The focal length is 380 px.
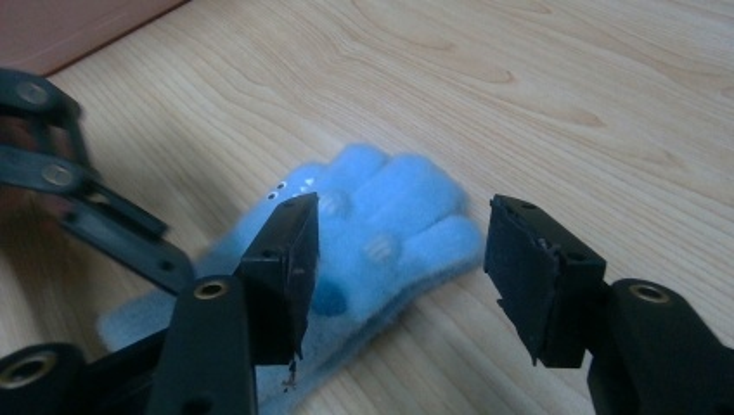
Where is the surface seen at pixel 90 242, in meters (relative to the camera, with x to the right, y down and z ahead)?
(-0.076, 0.010, 0.104)

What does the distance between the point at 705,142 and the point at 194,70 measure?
0.28 meters

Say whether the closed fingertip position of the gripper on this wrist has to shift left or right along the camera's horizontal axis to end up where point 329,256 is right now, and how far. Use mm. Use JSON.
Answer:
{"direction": "left", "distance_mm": 22}

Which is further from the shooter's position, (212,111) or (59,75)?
(59,75)

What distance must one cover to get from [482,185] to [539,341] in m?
0.11

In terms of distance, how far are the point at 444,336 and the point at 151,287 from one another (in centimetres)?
12.7

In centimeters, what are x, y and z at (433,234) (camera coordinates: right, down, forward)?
(2.7, 1.1, 14.9)

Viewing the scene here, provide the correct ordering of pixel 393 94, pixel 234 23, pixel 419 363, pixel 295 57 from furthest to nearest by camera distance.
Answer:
pixel 234 23
pixel 295 57
pixel 393 94
pixel 419 363

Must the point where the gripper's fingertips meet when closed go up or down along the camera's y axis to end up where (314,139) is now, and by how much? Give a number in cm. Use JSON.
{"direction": "up", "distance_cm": 4.2}

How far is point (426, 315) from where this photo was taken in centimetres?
14.6

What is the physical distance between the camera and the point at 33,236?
18.7 centimetres

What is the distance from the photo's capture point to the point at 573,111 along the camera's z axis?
0.619 feet

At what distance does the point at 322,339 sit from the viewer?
122 mm

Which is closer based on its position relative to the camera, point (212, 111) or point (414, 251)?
point (414, 251)

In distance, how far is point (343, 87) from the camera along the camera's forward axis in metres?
0.22

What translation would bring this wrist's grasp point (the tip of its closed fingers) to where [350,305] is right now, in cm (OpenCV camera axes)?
(-1.4, 2.7, 1.6)

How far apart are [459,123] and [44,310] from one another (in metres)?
0.21

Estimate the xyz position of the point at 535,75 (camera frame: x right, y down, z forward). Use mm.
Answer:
(92, -72, 204)

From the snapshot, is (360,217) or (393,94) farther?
(393,94)

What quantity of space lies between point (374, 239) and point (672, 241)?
0.12 meters

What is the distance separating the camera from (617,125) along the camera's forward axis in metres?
0.18

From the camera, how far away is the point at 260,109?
215 mm

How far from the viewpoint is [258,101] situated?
0.22 m

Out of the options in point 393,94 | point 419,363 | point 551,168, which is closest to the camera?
point 419,363

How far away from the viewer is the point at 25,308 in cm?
16.8

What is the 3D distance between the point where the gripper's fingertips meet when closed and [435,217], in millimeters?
46

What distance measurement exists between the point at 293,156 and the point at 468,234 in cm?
9.7
